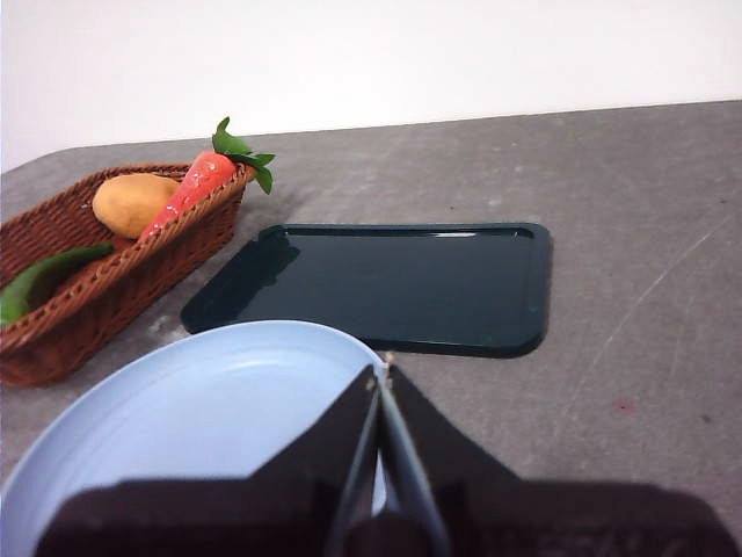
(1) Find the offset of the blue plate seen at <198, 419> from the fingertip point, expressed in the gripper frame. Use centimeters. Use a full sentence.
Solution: In the tool frame, the blue plate seen at <198, 419> is offset from the fingertips by 10.4 cm left, 11.2 cm down and 14.6 cm forward.
